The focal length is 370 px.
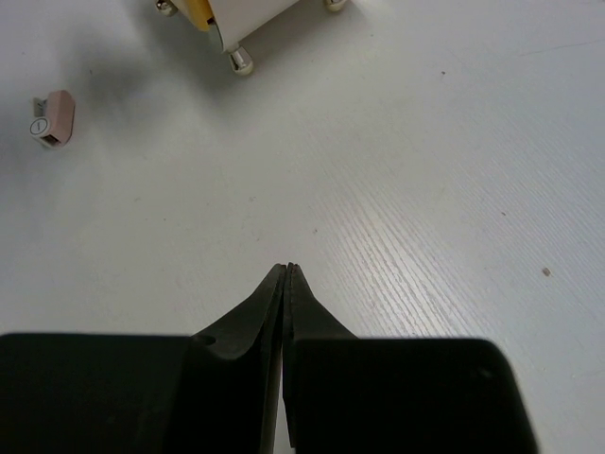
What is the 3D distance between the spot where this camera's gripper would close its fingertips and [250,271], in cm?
18.5

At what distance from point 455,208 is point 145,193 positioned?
11.75 inches

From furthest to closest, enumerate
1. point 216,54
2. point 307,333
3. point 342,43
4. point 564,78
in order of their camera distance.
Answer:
point 216,54, point 342,43, point 564,78, point 307,333

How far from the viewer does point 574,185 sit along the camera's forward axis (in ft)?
0.998

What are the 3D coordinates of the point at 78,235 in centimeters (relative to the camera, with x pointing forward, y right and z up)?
(37.5, -22.8, -0.3)

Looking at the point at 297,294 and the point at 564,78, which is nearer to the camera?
the point at 297,294

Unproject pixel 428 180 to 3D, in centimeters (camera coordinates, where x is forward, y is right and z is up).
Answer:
(32.8, 11.2, 4.7)

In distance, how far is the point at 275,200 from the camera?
34.7cm

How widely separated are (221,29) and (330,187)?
165 millimetres

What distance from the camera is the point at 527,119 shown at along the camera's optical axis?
1.083 ft

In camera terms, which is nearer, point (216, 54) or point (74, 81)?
point (216, 54)

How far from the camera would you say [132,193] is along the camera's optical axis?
380mm

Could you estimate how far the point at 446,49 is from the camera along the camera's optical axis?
369 millimetres

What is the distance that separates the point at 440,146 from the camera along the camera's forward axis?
336 millimetres

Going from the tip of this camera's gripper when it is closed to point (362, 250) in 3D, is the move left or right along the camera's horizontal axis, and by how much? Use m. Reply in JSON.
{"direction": "right", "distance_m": 0.057}

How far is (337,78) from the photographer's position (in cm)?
38.0

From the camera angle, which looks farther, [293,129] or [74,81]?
[74,81]

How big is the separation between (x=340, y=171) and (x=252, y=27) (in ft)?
0.520

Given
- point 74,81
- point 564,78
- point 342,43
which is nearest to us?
point 564,78

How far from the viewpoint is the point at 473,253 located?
300 mm

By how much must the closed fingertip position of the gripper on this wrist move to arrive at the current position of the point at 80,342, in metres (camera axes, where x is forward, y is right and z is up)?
(-0.116, -0.014, 0.006)

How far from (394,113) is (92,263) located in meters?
0.329

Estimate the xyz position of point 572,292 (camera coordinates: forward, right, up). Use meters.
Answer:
(0.278, 0.205, -0.046)

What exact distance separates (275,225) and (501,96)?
242mm

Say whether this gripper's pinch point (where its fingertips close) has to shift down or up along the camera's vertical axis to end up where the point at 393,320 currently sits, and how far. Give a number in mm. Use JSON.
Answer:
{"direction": "down", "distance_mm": 53}

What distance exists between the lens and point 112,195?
1.258 feet

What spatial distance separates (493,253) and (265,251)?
19.2 centimetres
